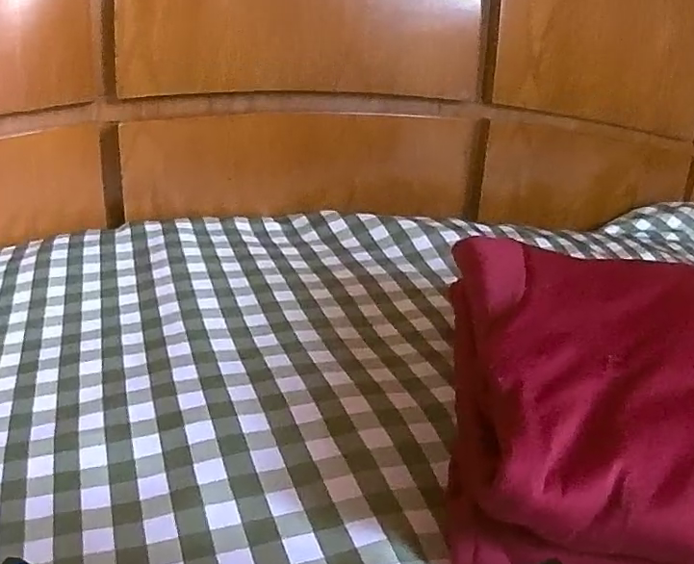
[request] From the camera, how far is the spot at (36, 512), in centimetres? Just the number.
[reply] 22.0
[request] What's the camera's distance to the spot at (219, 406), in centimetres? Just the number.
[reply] 29.6
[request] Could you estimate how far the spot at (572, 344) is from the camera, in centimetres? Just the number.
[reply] 25.8
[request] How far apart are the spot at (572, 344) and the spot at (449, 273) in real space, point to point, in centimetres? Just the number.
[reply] 23.6
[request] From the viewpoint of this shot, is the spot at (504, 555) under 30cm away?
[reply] yes
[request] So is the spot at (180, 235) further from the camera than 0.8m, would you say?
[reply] no
